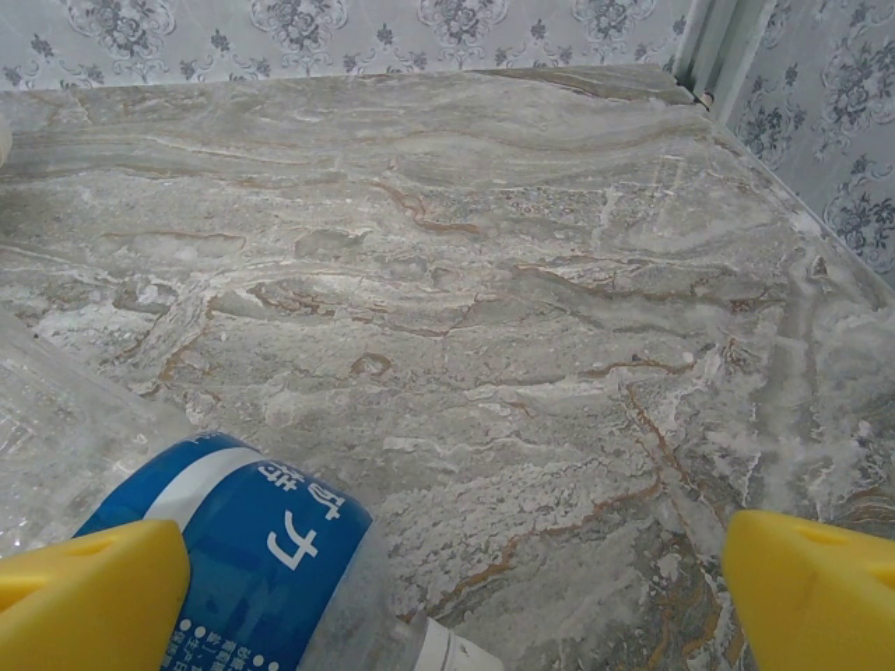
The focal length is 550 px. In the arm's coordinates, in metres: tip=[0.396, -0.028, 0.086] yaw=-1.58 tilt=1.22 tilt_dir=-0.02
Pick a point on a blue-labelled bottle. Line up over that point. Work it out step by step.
Blue-labelled bottle: at (239, 561)
Going straight down, the gripper lands at: (449, 653)
Error right in the image ~ -0.039 m
Error up in the image ~ 0.000 m
Image right, in the arm's axes = (cos(yaw), sin(yaw)) = (cos(-1.58), sin(-1.58)) = (-0.009, -1.000)
Image up, in the arm's axes = (-sin(yaw), cos(yaw)) = (1.000, -0.009)
Move = error right * image right + error up * image up = -0.039 * (-0.009, -1.000) + 0.000 * (1.000, -0.009) = (0.000, 0.039) m
Goal = tip + move = (0.396, -0.028) + (0.000, 0.039) = (0.396, 0.011) m
Distance to move = sqrt(0.000**2 + 0.039**2) = 0.039 m
Lined up before the move (within 0.02 m)? 0.039 >= 0.02, so no
